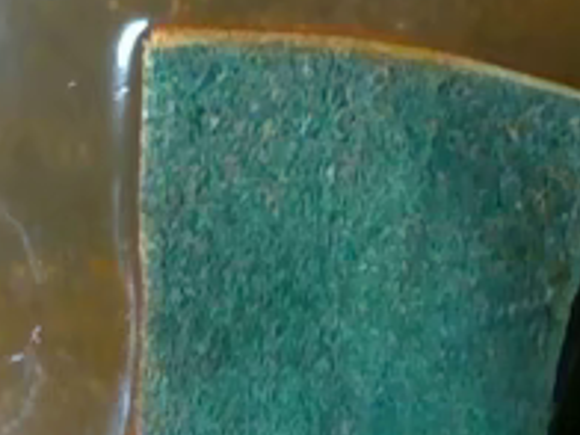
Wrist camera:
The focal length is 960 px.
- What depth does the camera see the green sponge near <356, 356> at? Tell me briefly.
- About 4.1 inches from the camera.
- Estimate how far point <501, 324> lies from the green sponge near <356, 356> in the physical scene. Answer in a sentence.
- It's about 0.7 inches.
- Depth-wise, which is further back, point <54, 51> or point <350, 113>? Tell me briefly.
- point <54, 51>
